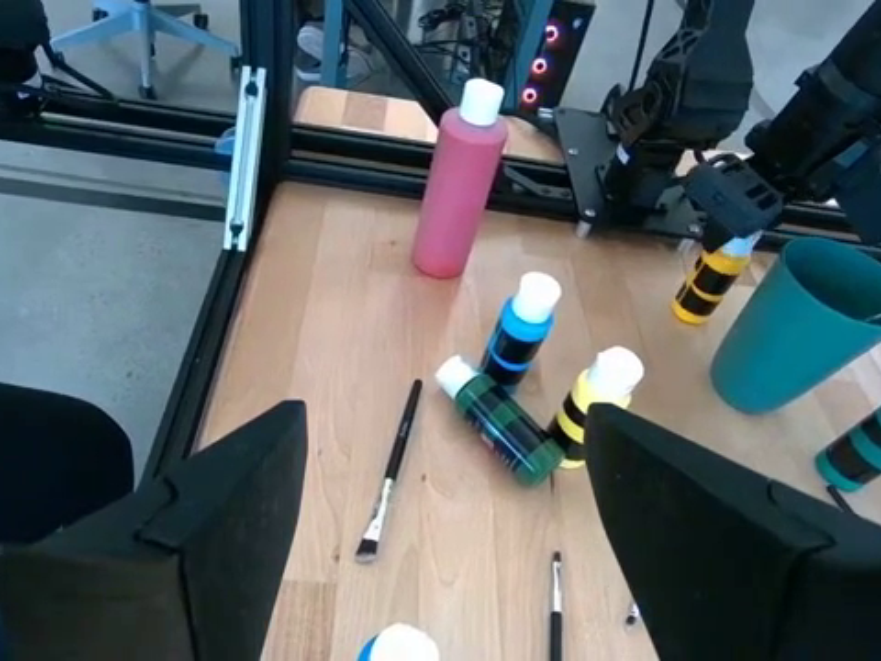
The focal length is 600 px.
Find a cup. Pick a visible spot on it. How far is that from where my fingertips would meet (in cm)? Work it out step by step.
Where the fingertips would meet: at (455, 427), depth ~ 10.9 cm
Cup: at (795, 331), depth ~ 39.4 cm
Forward = object depth - fingertip depth = 39.4 - 10.9 = 28.5 cm
Right of the fingertips ~ 25.5 cm
Down from the fingertips ~ -1.5 cm
Distance = sqrt(forward**2 + right**2 + down**2) = sqrt(28.5**2 + 25.5**2 + (-1.5)**2) = 38.3 cm
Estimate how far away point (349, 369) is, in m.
0.438
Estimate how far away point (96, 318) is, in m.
1.460
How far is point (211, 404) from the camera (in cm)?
40.4
